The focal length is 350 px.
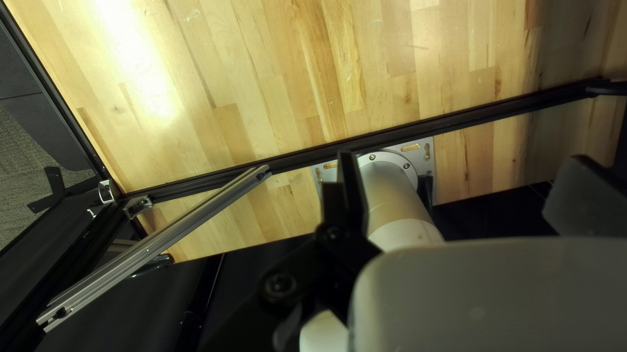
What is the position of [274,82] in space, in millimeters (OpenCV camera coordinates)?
(-49, -122, 462)

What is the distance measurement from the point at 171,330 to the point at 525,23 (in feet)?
2.774

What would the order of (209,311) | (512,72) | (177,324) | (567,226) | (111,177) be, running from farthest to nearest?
(209,311) → (177,324) → (111,177) → (512,72) → (567,226)

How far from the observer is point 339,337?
296mm

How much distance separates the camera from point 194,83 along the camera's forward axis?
0.458m

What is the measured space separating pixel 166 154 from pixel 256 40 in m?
0.211

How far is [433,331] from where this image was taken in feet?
0.202

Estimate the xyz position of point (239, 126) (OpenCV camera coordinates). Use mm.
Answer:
(-101, -68, 491)

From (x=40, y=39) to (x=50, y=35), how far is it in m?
0.015

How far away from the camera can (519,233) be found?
59.4 cm

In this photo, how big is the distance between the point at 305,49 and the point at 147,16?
0.638ft

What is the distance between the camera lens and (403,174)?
0.479m

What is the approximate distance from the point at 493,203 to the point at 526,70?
262 mm

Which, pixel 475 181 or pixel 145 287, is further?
pixel 145 287

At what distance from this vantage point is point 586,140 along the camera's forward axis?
0.521 meters

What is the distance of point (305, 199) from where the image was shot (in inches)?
21.92

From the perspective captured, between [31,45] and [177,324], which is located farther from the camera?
[177,324]

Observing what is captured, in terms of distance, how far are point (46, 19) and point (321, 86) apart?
0.341 meters

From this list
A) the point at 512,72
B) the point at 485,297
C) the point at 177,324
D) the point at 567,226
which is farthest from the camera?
the point at 177,324

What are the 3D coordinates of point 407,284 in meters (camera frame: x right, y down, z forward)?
(0.019, 0.022, 0.069)

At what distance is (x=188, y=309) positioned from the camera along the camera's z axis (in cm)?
80.8

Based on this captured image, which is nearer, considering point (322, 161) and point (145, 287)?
point (322, 161)

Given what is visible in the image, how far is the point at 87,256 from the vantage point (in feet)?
1.351
